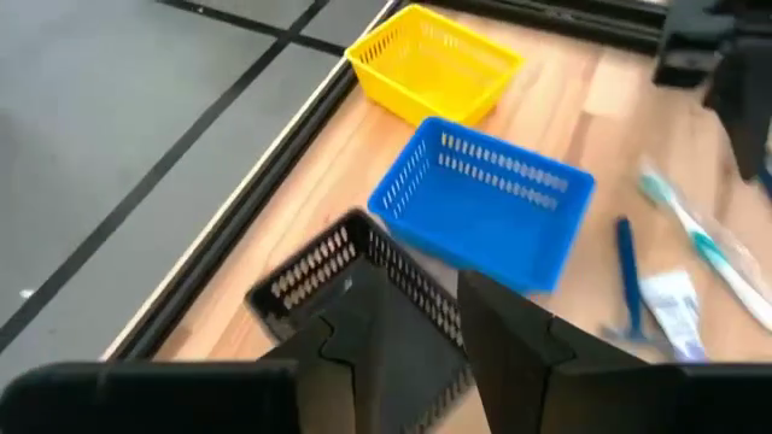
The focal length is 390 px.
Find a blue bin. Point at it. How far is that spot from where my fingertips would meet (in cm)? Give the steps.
Where the fingertips would meet: at (425, 289), depth ~ 11.0 cm
Blue bin: at (475, 199), depth ~ 37.1 cm
Ahead = object depth - fingertip depth = 37.1 - 11.0 = 26.1 cm
Right of the fingertips ~ 7.2 cm
Down from the fingertips ~ -3.9 cm
Straight-line distance = sqrt(ahead**2 + right**2 + down**2) = sqrt(26.1**2 + 7.2**2 + (-3.9)**2) = 27.4 cm
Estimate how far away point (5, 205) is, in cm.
147.7
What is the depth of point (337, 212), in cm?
37.6
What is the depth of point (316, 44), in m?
1.824
